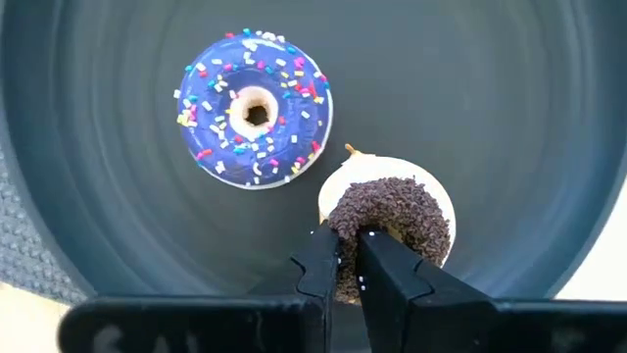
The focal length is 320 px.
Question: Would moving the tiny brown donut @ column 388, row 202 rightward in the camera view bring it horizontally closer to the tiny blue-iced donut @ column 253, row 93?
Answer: No

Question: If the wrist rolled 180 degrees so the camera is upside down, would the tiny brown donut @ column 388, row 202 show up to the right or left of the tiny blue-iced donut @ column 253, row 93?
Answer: Left

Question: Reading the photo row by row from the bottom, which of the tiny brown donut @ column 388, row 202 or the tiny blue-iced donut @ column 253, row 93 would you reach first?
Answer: The tiny brown donut

